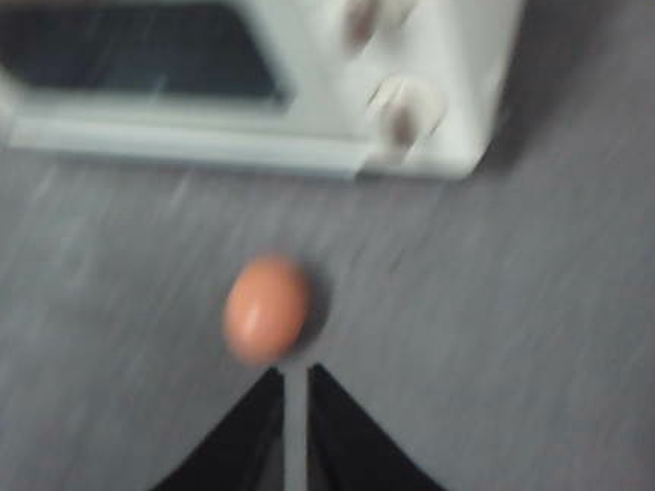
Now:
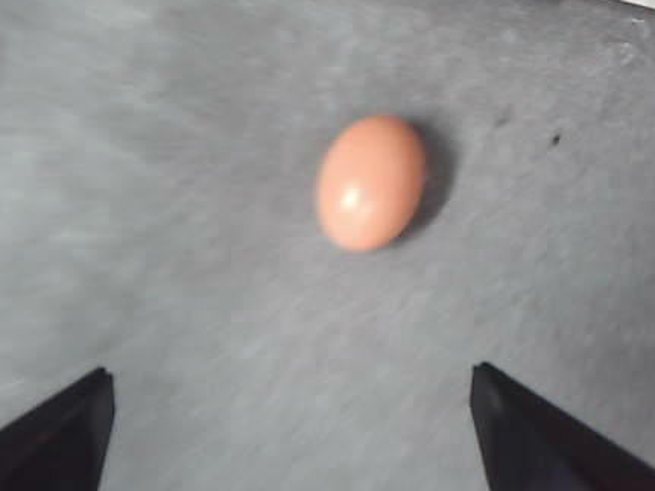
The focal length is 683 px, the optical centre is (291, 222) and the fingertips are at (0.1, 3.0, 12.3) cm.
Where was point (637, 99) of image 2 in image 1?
[444, 228]
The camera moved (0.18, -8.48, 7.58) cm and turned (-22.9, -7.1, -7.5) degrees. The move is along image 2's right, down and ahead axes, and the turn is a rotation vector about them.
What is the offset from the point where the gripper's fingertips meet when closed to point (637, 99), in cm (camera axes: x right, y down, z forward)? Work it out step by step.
Same point in image 1: (444, 228)
Lens distortion: small
With the camera's turn undone = (444, 228) rotated by (22.9, 7.1, 7.5) degrees = (569, -35)
Parallax in y = -35 − 99 = -134 px
Pixels from centre = -35 − 222 = -257 px
Depth = (focal length × move down − pixels from centre × move ahead) / parallax = (683 × (-8.48) − (-257) × 7.58) / (-134) = (-5791.84 − (-1948.06)) / (-134) = -3843.78 / (-134) = 28.7 cm
Right of the camera ≈ 14.4 cm
Down from the camera ≈ -5.1 cm
Offset = (right, down, depth) − fingertips = (14.4, -5.1, 28.7) − (0.1, 3.0, 12.3) = (14.3, -8.1, 16.4) cm
Between the fingers? no
